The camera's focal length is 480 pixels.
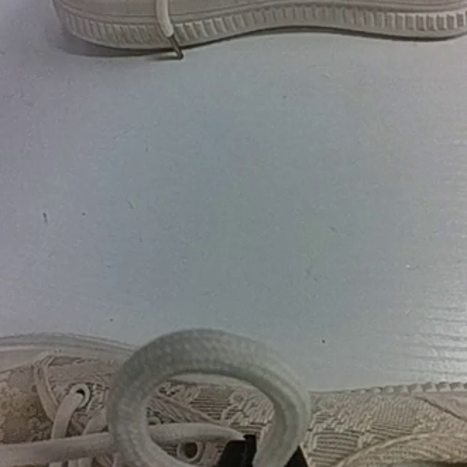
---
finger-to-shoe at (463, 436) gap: 1.8 in
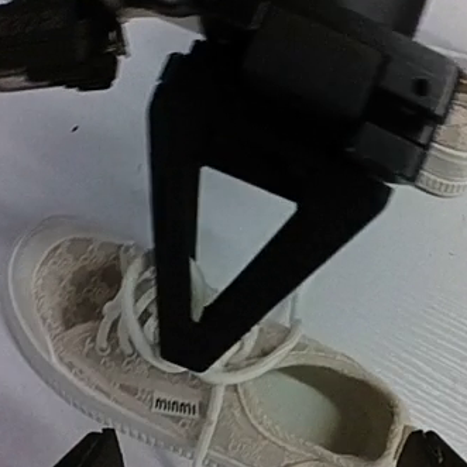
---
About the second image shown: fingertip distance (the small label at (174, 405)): 4.9 in
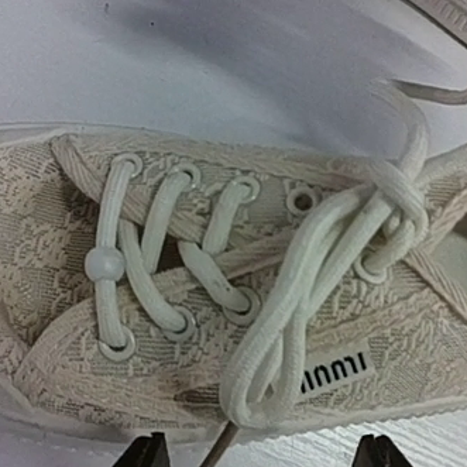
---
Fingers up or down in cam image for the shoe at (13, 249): up
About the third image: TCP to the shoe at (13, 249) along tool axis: 1.7 in
